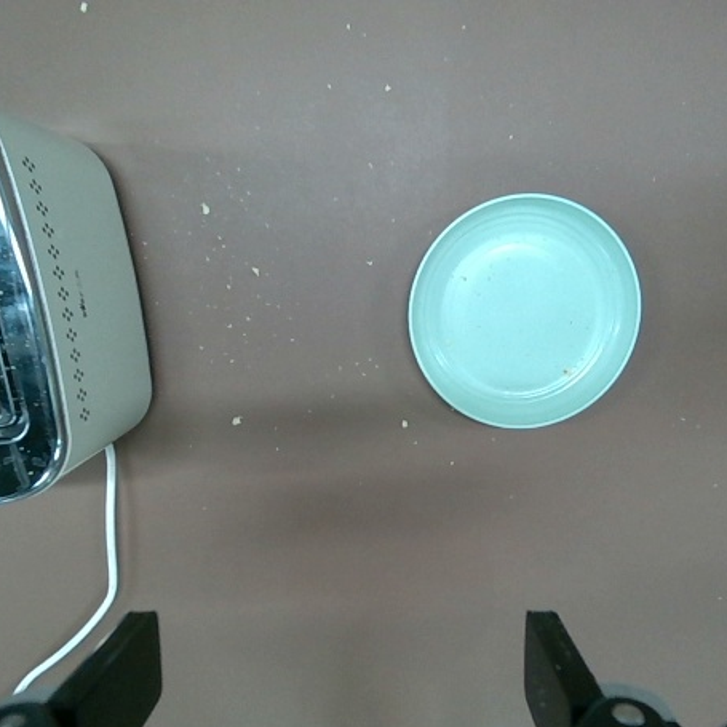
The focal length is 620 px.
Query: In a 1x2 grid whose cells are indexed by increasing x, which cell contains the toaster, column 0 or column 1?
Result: column 0
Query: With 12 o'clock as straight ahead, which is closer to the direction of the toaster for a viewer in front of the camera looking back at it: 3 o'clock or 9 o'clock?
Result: 3 o'clock
